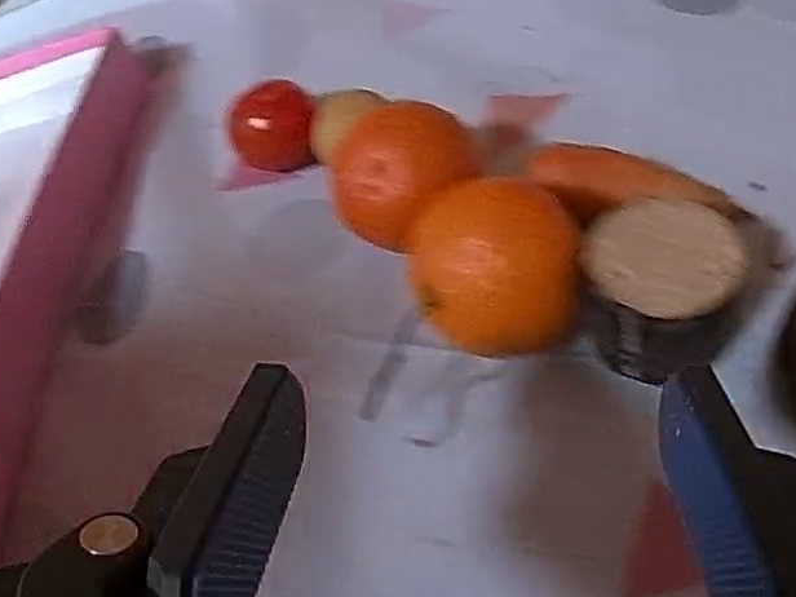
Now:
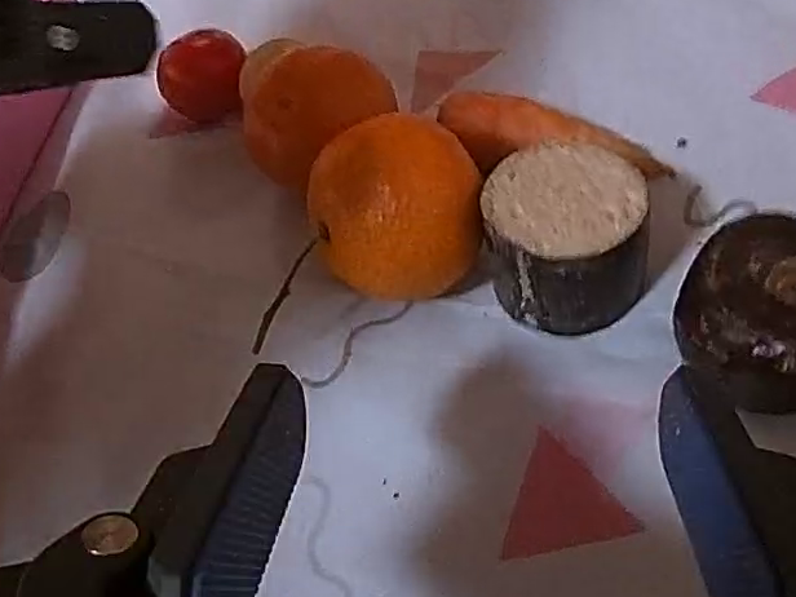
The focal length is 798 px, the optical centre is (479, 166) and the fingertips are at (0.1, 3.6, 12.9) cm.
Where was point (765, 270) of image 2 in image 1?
out of view
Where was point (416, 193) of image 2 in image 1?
[514, 251]
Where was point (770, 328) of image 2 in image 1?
out of view
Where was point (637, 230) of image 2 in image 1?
[739, 286]
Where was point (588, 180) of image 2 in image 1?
[686, 237]
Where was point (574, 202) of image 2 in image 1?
[676, 260]
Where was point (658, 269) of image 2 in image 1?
[747, 315]
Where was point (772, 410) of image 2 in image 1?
out of view
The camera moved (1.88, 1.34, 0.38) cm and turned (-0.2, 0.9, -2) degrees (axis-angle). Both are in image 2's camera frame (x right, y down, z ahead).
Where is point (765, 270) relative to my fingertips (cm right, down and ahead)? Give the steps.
Match in image 1: out of view, so can't triangulate
Depth by eye: about 14.4 cm
Right of the camera: about 5.4 cm
Down from the camera: about 2.0 cm
From the fingertips = (right, down, depth) - fingertips = (5.4, 2.0, 14.4) - (0.1, 3.6, 12.9) = (5.3, -1.6, 1.5) cm
Would the fingertips close on that exact spot? no
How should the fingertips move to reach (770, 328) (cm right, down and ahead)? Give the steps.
Match in image 1: out of view, so can't triangulate
Depth by eye: about 13.5 cm
Right of the camera: about 5.3 cm
Down from the camera: about 2.9 cm
From the fingertips = (right, down, depth) - fingertips = (5.3, 2.9, 13.5) - (0.1, 3.6, 12.9) = (5.2, -0.7, 0.6) cm
Would the fingertips close on that exact spot? no
